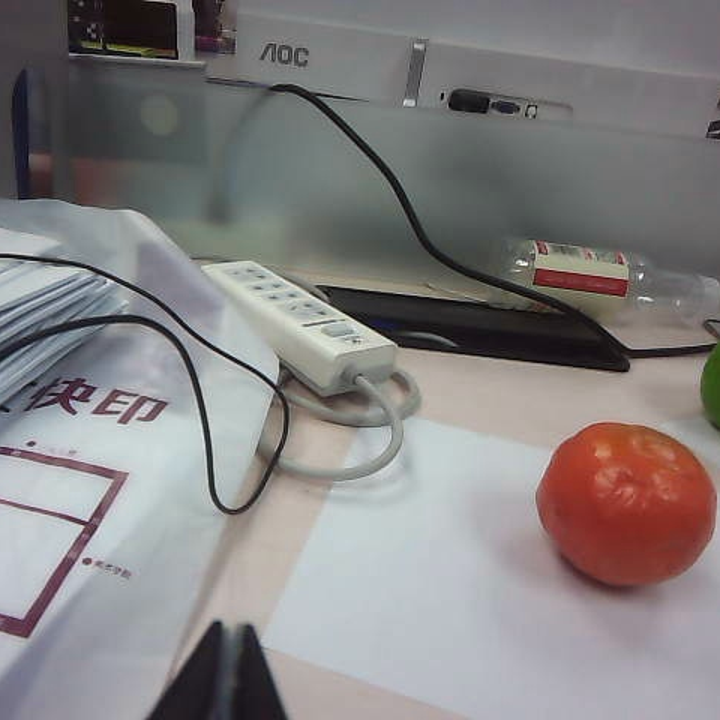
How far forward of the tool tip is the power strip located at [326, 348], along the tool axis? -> 325 mm
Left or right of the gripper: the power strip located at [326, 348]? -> right
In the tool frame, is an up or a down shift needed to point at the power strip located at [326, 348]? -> down
